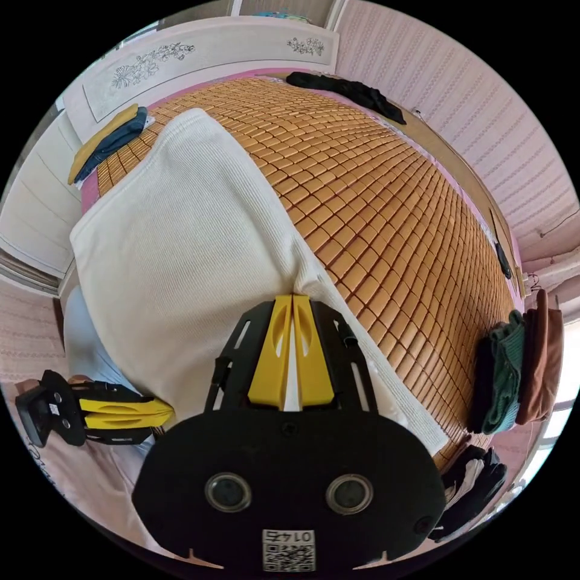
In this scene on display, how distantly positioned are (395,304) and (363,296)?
0.190 ft

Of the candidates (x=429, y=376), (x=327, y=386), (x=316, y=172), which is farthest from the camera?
(x=316, y=172)

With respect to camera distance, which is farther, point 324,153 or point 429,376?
point 324,153

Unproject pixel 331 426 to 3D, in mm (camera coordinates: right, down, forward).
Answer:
(12, 41, 44)

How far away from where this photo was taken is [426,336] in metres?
0.222

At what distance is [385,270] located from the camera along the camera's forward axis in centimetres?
23.7

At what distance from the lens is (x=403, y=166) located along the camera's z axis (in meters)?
0.324

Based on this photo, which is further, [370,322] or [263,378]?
[370,322]

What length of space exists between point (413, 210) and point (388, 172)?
117 millimetres

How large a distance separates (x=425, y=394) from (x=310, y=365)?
0.288 metres

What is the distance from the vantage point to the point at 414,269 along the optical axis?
25.2 cm

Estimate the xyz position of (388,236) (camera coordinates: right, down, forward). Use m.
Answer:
(0.166, -0.104, 0.257)

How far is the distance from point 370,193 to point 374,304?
21.9 centimetres

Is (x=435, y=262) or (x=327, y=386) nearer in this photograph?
(x=327, y=386)

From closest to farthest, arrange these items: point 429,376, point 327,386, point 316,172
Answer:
point 327,386 → point 429,376 → point 316,172

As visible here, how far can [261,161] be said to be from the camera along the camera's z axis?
0.246 meters

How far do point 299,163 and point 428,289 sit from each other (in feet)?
1.077

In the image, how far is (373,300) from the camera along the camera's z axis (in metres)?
0.222

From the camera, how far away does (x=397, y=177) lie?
0.308 meters

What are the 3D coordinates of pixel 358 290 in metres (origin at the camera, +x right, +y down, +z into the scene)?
(0.090, -0.009, 0.222)

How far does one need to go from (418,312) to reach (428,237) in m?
0.174

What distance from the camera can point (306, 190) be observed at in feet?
0.804

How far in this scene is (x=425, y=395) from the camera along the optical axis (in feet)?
0.672
